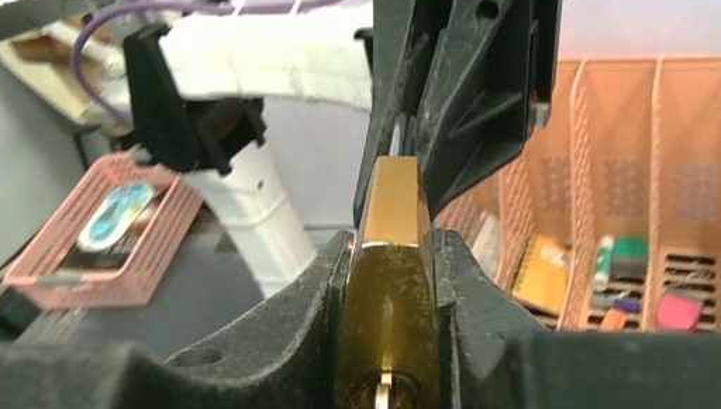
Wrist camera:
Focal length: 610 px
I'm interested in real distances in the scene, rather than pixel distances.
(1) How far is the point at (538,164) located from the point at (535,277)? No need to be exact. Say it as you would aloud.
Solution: one hundred forty millimetres
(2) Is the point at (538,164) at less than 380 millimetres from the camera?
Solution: no
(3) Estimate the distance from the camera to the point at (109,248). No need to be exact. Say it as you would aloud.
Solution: one thousand eight millimetres
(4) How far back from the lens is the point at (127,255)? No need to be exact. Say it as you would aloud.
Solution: nine hundred eighty-five millimetres
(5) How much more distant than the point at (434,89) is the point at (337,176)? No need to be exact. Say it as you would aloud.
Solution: seven hundred twenty-seven millimetres
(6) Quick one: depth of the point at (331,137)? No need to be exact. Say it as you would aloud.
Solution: eight hundred eighty-three millimetres
